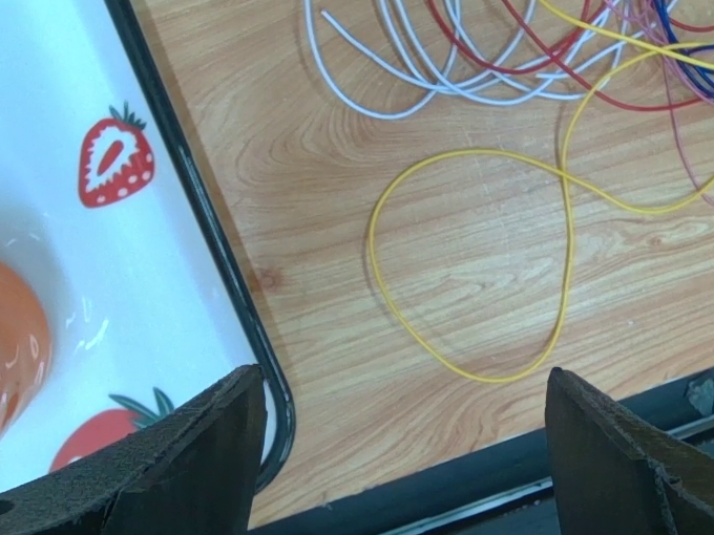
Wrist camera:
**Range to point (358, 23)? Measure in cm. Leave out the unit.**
29

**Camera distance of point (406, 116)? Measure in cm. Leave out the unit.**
30

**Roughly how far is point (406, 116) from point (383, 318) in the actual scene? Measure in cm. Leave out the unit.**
9

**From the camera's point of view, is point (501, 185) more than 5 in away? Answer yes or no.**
Yes.

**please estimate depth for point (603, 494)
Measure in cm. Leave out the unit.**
10

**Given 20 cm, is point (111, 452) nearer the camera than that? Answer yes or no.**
Yes.

